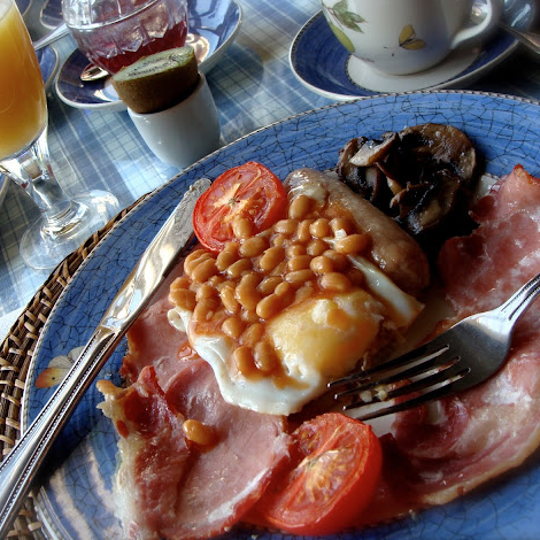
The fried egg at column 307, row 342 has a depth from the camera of 30.4cm.
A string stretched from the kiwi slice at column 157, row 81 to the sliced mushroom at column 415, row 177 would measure 16.1cm.
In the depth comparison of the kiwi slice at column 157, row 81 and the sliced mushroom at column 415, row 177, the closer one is the sliced mushroom.
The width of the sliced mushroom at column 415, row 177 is 6.3cm.
